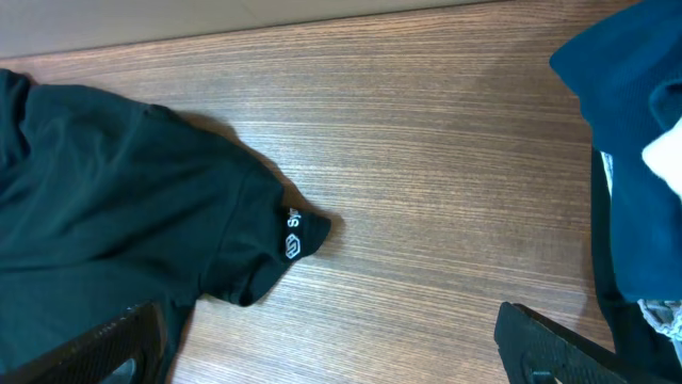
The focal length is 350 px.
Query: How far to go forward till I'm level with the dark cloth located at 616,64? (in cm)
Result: 11.1 centimeters.
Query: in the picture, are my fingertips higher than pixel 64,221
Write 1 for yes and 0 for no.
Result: 0.
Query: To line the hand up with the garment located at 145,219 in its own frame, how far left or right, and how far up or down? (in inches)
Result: Left 7.9 inches, down 4.0 inches.
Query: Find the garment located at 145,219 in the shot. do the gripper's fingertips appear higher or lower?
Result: Lower.
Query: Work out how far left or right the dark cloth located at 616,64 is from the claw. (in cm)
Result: Right 13.9 centimeters.
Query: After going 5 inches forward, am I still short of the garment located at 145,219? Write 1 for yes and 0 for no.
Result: 1
